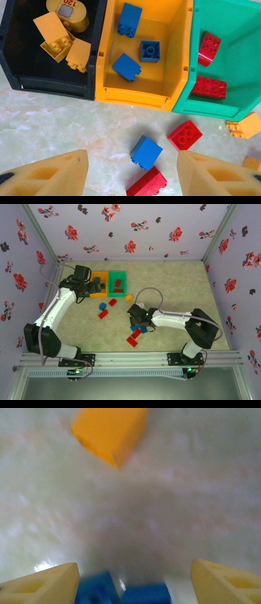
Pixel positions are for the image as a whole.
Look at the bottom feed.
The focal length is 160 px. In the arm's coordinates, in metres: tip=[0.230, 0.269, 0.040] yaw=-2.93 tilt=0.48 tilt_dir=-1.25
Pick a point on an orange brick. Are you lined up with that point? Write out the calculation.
Orange brick: at (110, 432)
Where the gripper would land: (136, 555)
Error right in the picture ≈ -0.012 m
Error up in the picture ≈ 0.079 m
Picture right, in the arm's axes = (cos(yaw), sin(yaw)) = (cos(-2.93), sin(-2.93)) = (-0.978, -0.210)
Picture up, in the arm's axes = (-sin(yaw), cos(yaw)) = (0.210, -0.978)
Move = error right × picture right + error up × picture up = -0.012 × (-0.978, -0.210) + 0.079 × (0.210, -0.978) = (0.028, -0.075) m
Target = tip + move = (0.230, 0.269) + (0.028, -0.075) = (0.258, 0.194) m
Length of the move = √(0.028² + (-0.075)²) = 0.080 m
Lined up (within 0.02 m)? 0.080 ≥ 0.02, so no
